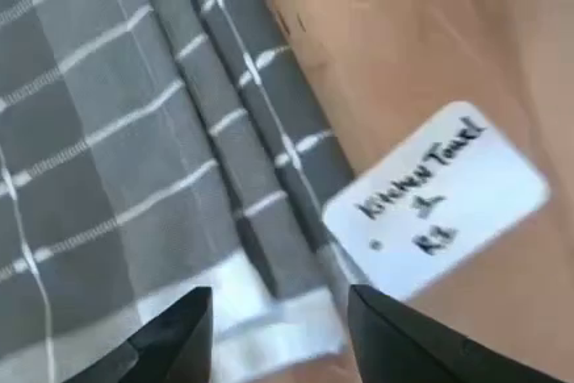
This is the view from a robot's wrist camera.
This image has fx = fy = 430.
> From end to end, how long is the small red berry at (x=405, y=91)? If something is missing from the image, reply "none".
none
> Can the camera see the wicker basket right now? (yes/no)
No
